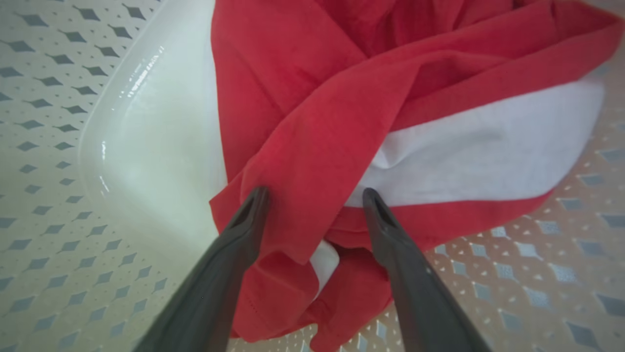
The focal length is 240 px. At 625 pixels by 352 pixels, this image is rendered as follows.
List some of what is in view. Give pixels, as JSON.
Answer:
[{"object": "clothing", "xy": [302, 98]}]

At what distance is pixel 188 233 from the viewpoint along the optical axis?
0.170m

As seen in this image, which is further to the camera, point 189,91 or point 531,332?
point 189,91

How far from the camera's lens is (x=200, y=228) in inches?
6.69

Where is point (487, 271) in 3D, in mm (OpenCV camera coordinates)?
(68, 33, 90)

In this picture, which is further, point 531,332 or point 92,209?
point 92,209

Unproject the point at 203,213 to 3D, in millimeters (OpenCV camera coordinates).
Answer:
(-77, 19, 167)

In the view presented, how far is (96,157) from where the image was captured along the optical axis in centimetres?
15.1

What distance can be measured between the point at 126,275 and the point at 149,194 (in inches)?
2.18

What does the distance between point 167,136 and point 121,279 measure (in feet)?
0.321

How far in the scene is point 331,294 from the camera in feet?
0.434

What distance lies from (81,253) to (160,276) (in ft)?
0.158

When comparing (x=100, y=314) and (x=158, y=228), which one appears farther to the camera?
(x=158, y=228)

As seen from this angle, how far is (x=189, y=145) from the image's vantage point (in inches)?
6.11

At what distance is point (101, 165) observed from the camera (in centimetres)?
15.2

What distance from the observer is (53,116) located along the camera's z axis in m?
0.129

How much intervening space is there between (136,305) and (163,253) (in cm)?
3.6

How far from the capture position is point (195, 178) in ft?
0.528
